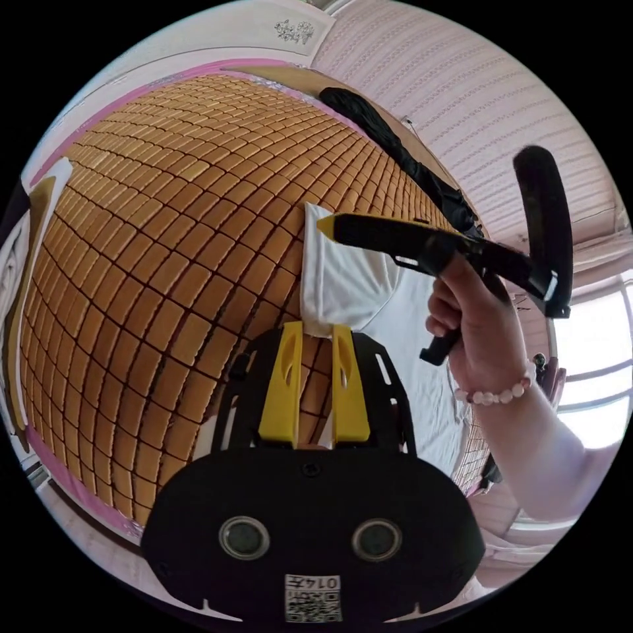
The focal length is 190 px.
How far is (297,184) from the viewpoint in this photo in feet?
0.747

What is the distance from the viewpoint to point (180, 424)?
0.123 metres

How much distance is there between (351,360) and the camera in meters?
0.090

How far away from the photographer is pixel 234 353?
0.158 metres

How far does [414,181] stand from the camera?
0.479 meters

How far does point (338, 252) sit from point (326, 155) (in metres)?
0.245

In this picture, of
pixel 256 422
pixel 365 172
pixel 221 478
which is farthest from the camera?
pixel 365 172

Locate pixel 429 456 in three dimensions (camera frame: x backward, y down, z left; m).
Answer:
(-0.273, 0.267, -0.222)

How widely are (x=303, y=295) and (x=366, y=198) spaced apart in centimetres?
25.3

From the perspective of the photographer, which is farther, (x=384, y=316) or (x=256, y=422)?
(x=384, y=316)

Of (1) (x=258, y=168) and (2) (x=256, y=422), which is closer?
(2) (x=256, y=422)

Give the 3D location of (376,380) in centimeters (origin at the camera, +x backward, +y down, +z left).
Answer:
(-8.1, 2.7, -2.7)

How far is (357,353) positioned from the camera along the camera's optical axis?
0.313ft

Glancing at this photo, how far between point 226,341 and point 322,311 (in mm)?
107

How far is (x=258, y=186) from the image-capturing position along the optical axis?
0.199m

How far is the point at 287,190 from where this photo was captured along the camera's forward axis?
218 millimetres

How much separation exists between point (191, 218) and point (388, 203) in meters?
0.368

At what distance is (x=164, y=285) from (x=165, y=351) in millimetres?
61

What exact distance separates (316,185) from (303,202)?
0.054m

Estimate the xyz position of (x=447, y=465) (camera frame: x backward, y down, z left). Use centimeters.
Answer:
(-31.0, 35.6, -32.1)

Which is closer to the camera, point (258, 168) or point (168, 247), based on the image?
point (168, 247)

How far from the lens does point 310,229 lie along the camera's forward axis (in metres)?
0.216

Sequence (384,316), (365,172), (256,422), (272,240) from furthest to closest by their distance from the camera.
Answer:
(365,172) > (384,316) > (272,240) > (256,422)
